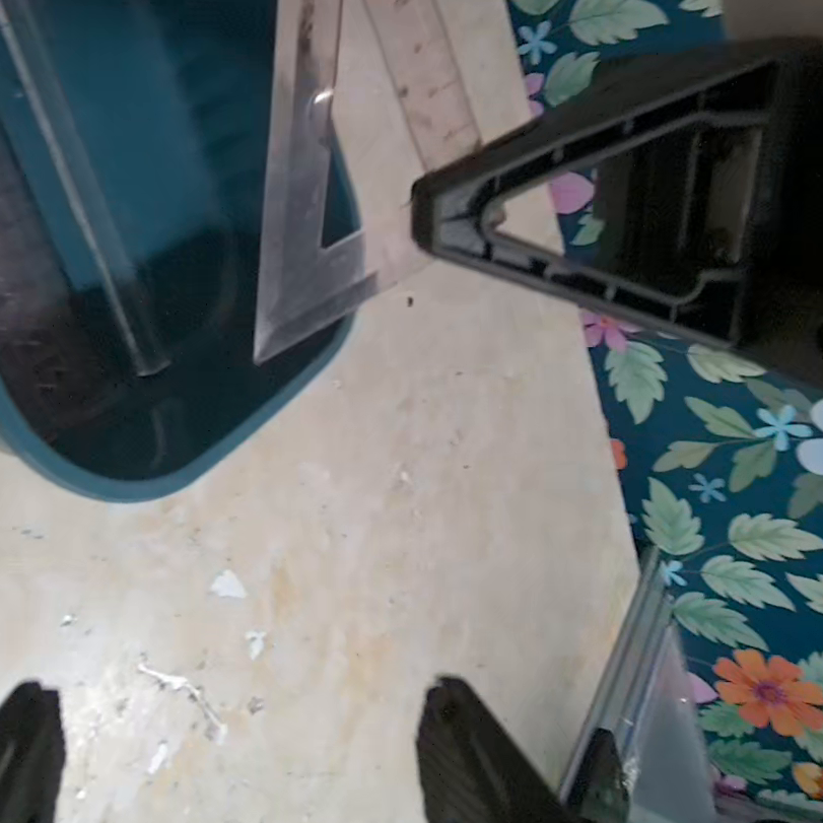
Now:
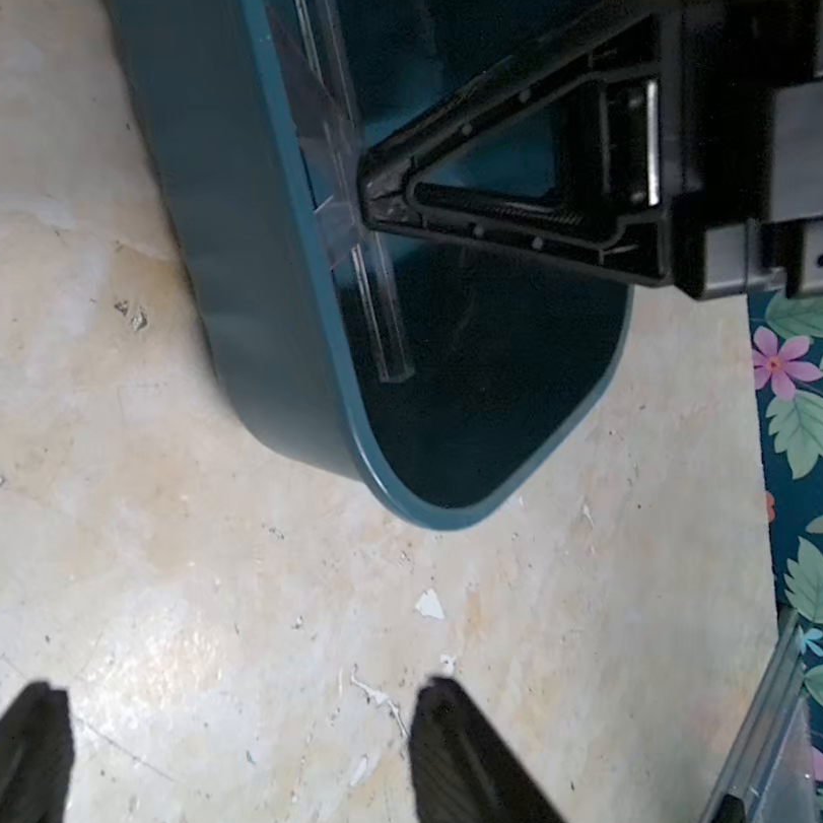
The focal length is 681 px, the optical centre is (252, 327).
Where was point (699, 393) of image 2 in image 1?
[525, 355]
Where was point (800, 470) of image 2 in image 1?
[640, 415]
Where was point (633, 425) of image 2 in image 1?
[452, 392]
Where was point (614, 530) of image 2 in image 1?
[441, 492]
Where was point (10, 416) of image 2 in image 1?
out of view
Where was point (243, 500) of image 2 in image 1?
out of view
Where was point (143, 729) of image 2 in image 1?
out of view
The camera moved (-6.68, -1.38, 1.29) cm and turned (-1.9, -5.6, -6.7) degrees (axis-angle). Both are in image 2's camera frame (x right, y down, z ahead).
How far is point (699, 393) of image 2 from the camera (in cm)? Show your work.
Same point in image 1: (525, 355)
Lens distortion: small
Without the rotation = (525, 355) rotated by (1.9, 5.6, 6.7) degrees = (601, 370)
Parallax in x = 601 - 699 = -98 px
Pixels from centre = 601 - 252 = 349 px
Depth = (focal length × move right - pixels from centre × move ahead) / parallax = (681 × (-6.68) - 349 × 1.29) / (-98) = (-4549.08 - 450.21) / (-98) = -4999.29 / (-98) = 51.0 cm
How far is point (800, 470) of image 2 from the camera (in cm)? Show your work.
Same point in image 1: (640, 415)
Lens distortion: small, but non-square pixels can throw off triangulation
Depth by eye ≈ 62.2 cm
